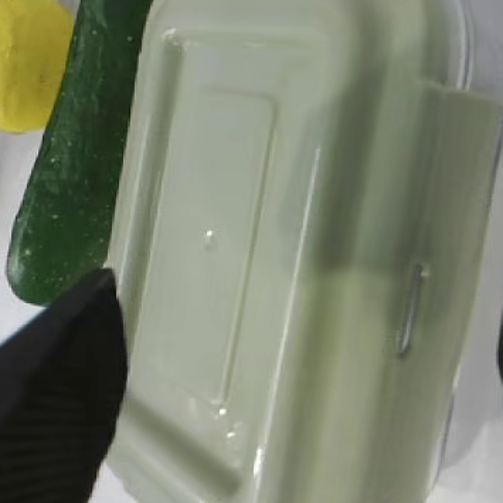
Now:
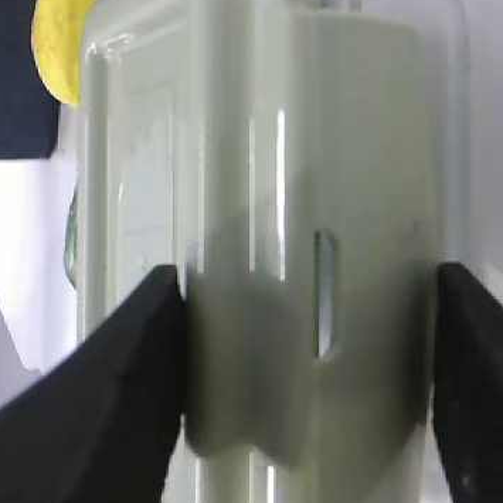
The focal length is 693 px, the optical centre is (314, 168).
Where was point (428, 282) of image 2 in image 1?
on the gripper
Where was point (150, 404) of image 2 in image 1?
on the gripper
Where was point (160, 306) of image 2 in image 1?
on the gripper
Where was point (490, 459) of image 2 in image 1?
on the gripper
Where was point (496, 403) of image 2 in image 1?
on the gripper
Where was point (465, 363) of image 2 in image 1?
on the gripper
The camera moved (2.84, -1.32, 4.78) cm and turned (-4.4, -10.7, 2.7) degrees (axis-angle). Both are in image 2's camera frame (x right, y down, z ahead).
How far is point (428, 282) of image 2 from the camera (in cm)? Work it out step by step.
Match in image 1: it moves with the camera, so can't triangulate
Depth by eye ≈ 10.8 cm
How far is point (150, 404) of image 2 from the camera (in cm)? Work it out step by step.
Match in image 1: it moves with the camera, so can't triangulate
Depth by eye ≈ 9.3 cm
